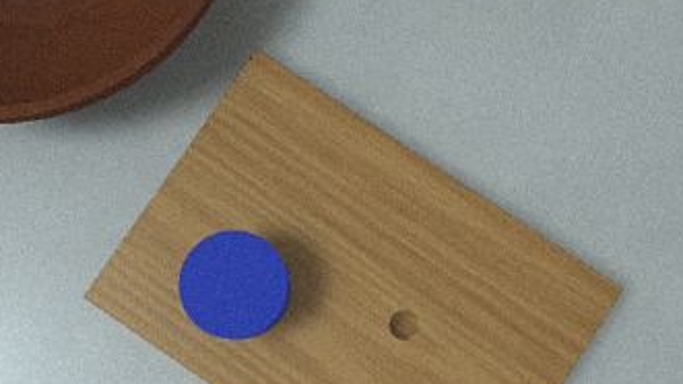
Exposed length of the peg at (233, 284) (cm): 2.2
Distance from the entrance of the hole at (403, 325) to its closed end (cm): 0.6
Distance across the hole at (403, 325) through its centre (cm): 1.0
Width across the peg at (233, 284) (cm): 3.5
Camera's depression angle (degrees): 80
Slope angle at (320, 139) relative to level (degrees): 0
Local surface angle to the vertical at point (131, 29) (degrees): 60
